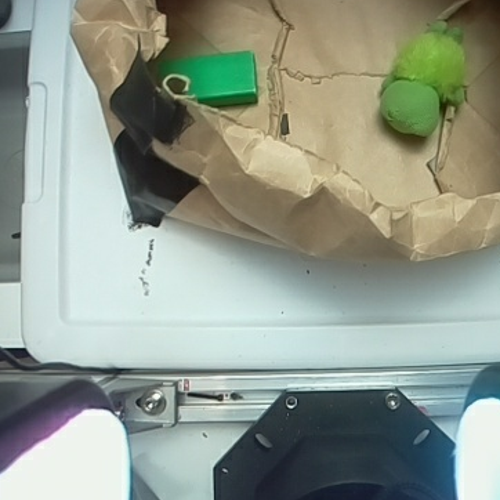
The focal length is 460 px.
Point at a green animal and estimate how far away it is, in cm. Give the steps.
Location: (420, 84)
Edges: (386, 121), (461, 46)
Span in pixels = √((461 − 386)² + (121 − 46)²) = 106 px
Physical span ≈ 6.3 cm
Depth = focal length × physical span ÷ span in pixels = 460 × 6.3 ÷ 106 = 27.3 cm
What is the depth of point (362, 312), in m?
0.276
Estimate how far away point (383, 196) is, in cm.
28.2
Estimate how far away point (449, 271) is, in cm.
27.7
